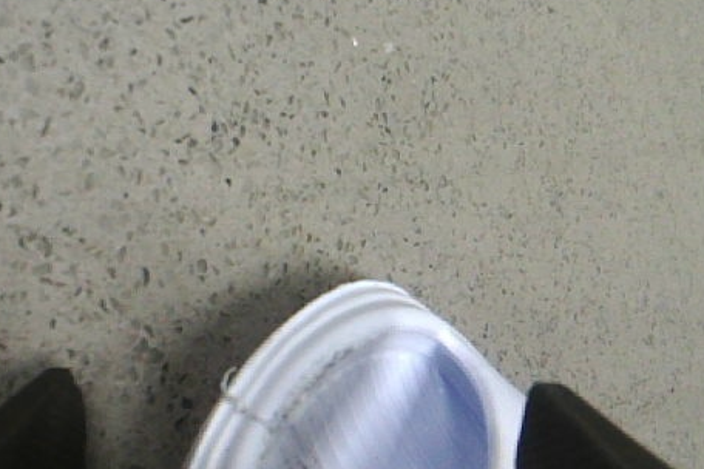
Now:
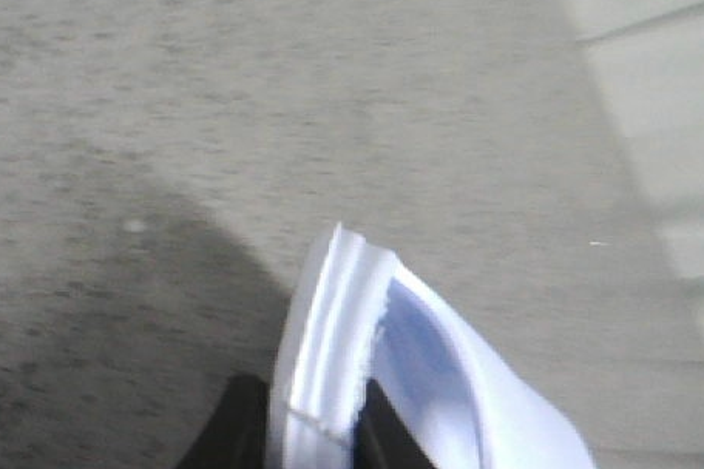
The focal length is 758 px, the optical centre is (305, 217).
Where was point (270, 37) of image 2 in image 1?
[478, 119]
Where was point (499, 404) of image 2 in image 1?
moved
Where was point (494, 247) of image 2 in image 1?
[680, 361]
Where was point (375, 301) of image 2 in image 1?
moved
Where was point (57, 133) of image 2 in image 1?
[279, 218]
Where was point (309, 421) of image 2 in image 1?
moved
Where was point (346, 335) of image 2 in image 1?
moved
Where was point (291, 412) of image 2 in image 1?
moved
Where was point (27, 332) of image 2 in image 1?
hidden
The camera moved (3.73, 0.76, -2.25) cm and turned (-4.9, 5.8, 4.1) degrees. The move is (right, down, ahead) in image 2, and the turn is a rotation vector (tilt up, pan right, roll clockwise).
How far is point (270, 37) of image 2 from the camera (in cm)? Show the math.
Same point in image 1: (478, 119)
Lens distortion: small
Without the rotation = (478, 119) rotated by (4.9, -5.8, -4.1) degrees = (391, 45)
Parallax in x = 391 - 270 = 121 px
Pixels from centre = 391 - 305 = 86 px
Depth = (focal length * move right - pixels from centre * move ahead) / parallax = (758 * 3.73 - 86 * (-2.25)) / 121 = (2827.34 - (-193.5)) / 121 = 3020.84 / 121 = 25.0 cm
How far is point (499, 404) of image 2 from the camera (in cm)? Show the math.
Same point in image 1: it moved, so can't triangulate
Depth by eye ~ 14.3 cm
